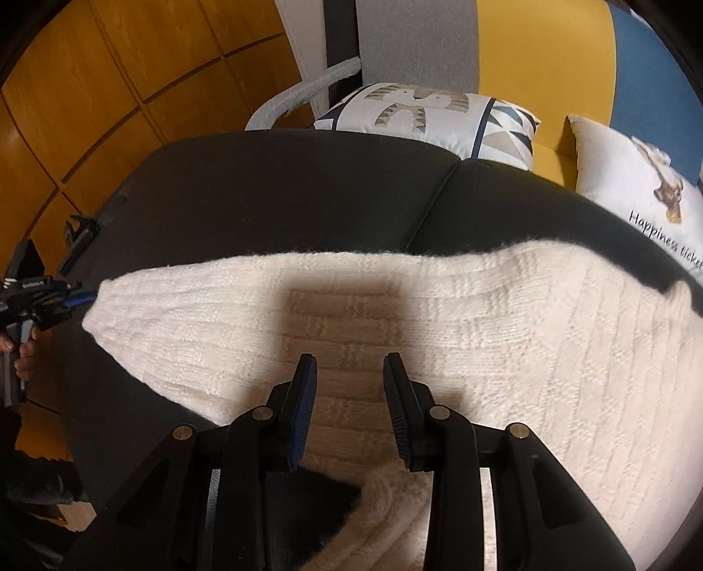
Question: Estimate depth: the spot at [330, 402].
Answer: 13.6 cm

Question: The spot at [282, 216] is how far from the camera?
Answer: 23.6 cm

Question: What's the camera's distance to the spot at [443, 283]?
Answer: 15.5 cm

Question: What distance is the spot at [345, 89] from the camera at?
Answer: 71.9 cm

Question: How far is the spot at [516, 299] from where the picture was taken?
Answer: 13.4 cm

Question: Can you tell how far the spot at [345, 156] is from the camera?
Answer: 26.8 cm

